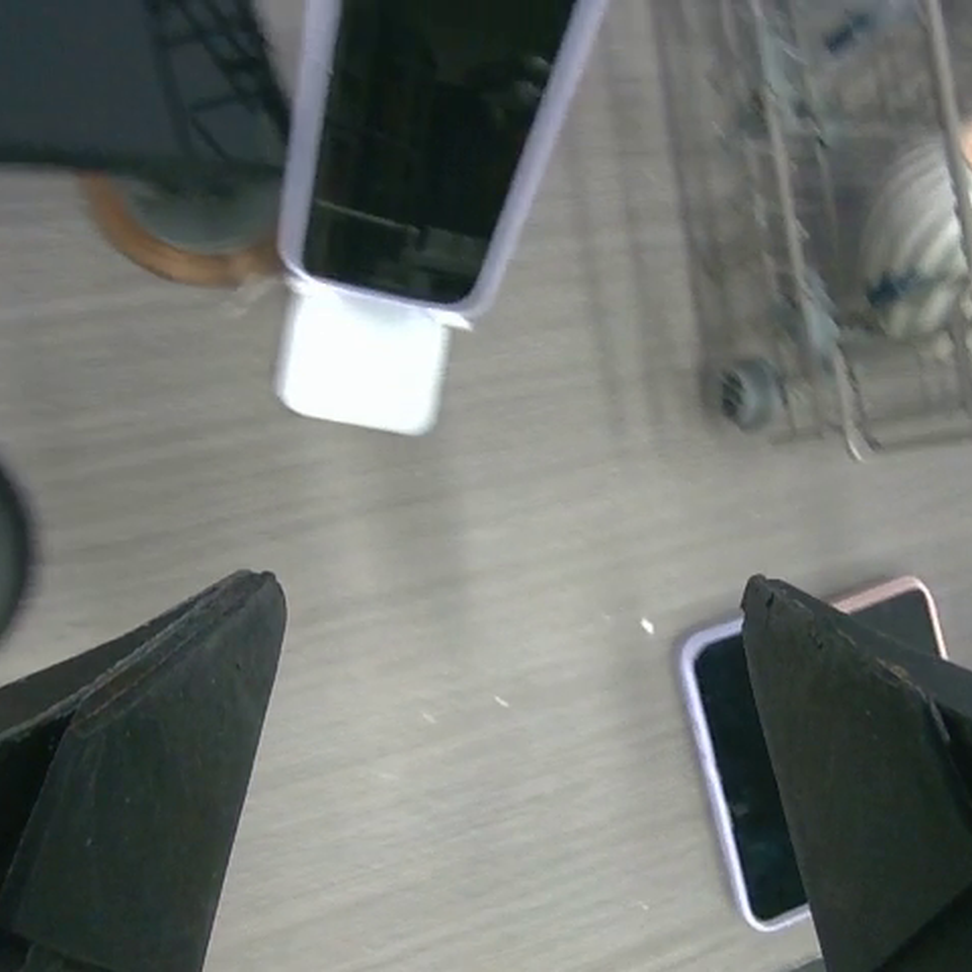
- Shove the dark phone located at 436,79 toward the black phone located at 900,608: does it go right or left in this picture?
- right
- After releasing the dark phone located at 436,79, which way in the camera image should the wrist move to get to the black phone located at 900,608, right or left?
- right
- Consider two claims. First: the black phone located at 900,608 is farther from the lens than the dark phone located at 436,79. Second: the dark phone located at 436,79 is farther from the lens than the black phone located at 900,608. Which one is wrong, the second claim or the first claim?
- the second claim
